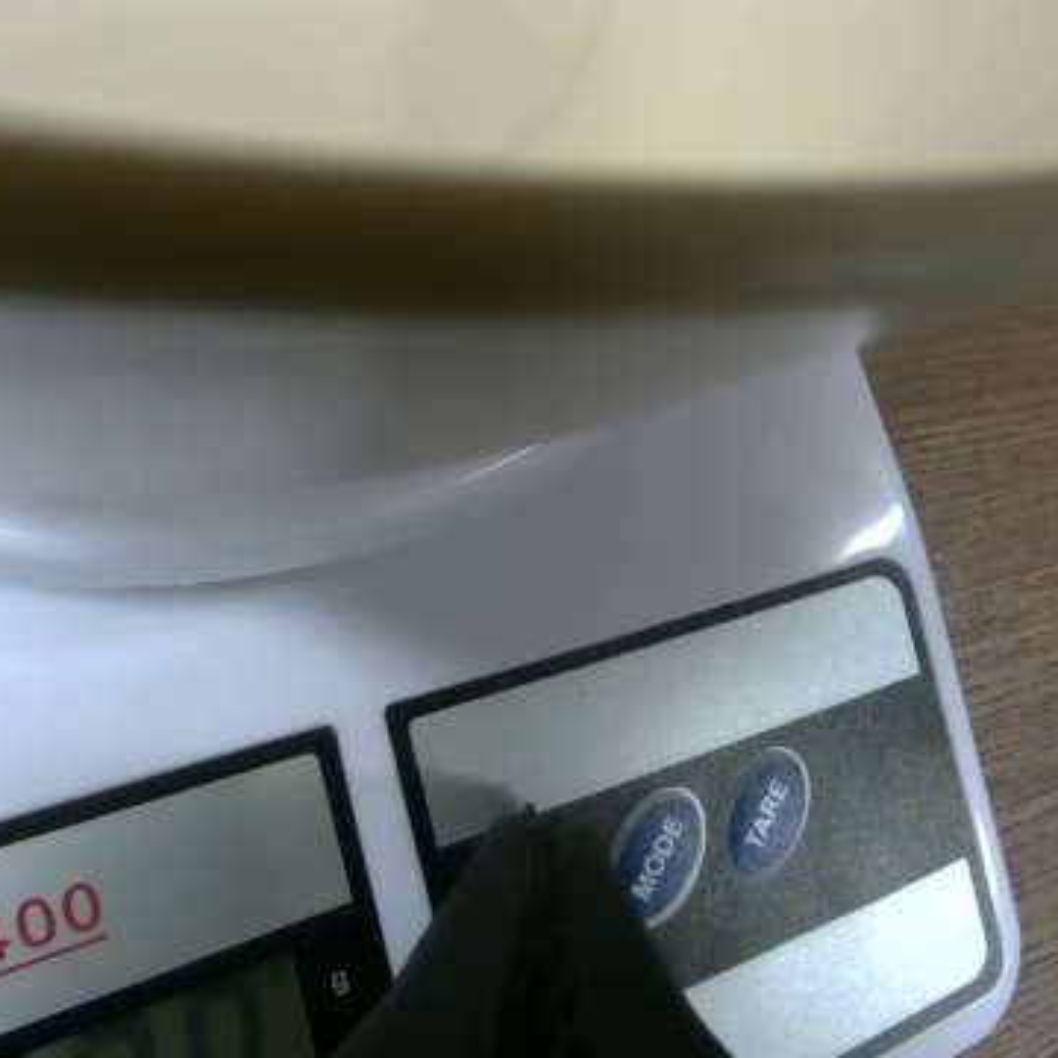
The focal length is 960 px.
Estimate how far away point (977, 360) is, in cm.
16.3
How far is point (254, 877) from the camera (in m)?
0.087
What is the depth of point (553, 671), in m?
0.101
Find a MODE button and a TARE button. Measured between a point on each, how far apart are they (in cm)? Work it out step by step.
MODE button: pixel (653, 847), depth: about 10.3 cm
TARE button: pixel (768, 809), depth: about 10.8 cm
Gap in the image plane: about 1.4 cm
Depth gap = 10.8 - 10.3 = 0.5 cm
Straight-line distance = sqrt(gap in the image plane^2 + depth gap^2) = sqrt(1.4^2 + 0.5^2) = 1.5 cm
